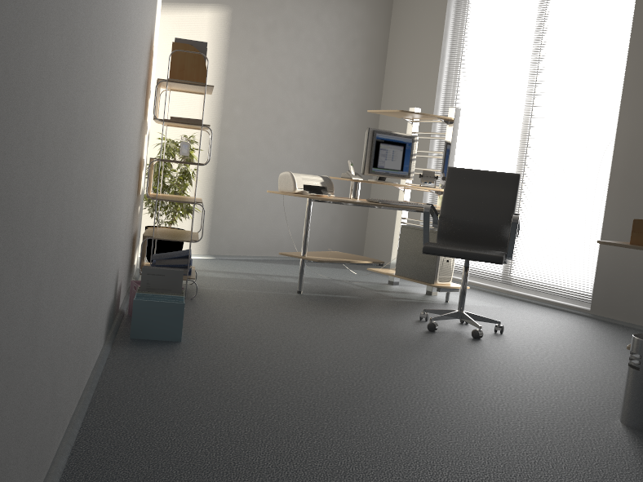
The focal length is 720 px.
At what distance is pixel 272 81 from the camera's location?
700 centimetres

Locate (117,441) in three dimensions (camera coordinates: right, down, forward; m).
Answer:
(-0.63, 0.62, 2.23)

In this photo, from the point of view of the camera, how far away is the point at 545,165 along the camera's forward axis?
248 inches

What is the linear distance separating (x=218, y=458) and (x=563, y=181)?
476 cm

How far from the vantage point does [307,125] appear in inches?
288

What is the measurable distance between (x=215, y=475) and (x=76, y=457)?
41cm

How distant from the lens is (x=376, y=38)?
25.3 feet

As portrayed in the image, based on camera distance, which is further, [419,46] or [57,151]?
[419,46]

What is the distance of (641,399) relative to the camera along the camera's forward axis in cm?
295

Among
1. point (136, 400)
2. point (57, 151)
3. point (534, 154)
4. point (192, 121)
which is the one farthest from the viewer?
point (534, 154)

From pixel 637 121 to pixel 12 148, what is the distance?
534 centimetres

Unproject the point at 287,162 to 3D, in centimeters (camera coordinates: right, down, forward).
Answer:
(-34, -78, 724)

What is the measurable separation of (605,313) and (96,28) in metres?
4.83

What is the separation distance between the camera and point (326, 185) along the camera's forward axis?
18.4 feet

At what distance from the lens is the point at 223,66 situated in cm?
666

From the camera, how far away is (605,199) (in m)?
5.94

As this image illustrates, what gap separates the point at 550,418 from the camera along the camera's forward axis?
9.78 feet

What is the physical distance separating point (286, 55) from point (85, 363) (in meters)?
5.05

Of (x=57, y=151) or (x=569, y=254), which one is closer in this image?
(x=57, y=151)

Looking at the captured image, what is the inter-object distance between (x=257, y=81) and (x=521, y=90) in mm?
2447

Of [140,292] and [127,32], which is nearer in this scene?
[127,32]

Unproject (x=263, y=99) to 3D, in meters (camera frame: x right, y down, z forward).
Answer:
(-0.56, -1.37, 6.97)

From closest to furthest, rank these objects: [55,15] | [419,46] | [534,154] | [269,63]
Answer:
[55,15] < [534,154] < [269,63] < [419,46]
